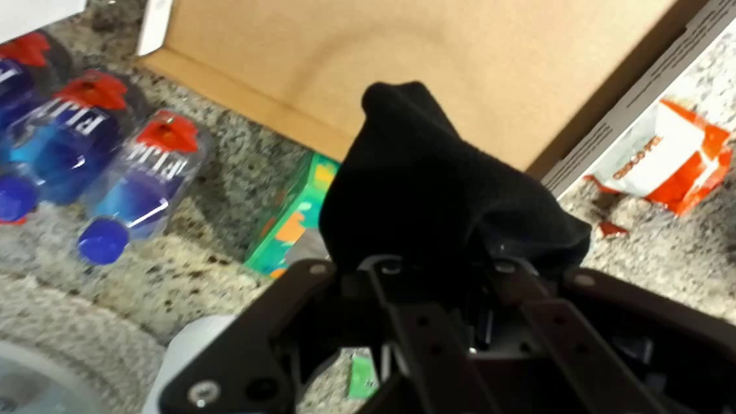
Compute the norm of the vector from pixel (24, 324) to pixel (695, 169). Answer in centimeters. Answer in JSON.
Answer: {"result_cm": 65.7}
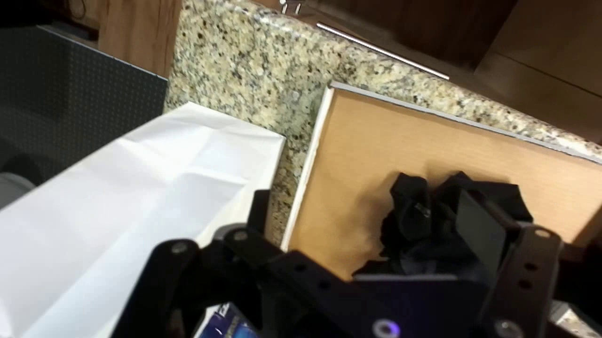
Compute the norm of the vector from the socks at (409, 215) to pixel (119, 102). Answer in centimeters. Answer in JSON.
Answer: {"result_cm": 134.7}
